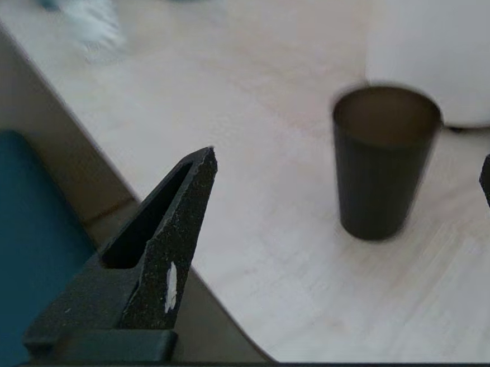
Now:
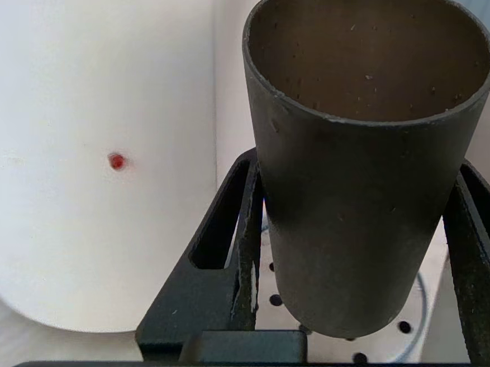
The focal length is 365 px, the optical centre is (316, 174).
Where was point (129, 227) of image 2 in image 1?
[469, 65]
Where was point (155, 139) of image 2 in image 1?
out of view
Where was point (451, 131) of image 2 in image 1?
on the gripper
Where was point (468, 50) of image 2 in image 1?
on the gripper
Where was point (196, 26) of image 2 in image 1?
out of view
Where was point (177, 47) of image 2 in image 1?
out of view
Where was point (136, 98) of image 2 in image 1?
out of view
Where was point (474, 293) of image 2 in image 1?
on the gripper
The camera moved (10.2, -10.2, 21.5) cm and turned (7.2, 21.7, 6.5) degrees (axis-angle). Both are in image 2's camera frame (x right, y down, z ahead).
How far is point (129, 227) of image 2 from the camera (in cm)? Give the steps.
Same point in image 1: (469, 65)
Lens distortion: small
Corrected for the turn = (469, 65) rotated by (-7.2, -21.7, -6.5) degrees = (311, 112)
Shift in x = 311 − 129 = 182 px
Pixels from centre = 311 − 316 = -5 px
Depth = (focal length × move right − pixels from centre × move ahead) ÷ shift = (365 × 10.2 − (-5) × 21.5) ÷ 182 = (3723 − (-107.5)) ÷ 182 = 3830.5 ÷ 182 = 21.0 cm
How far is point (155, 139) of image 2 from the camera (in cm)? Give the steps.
Same point in image 1: out of view, so can't triangulate
Depth by eye ≈ 17.8 cm
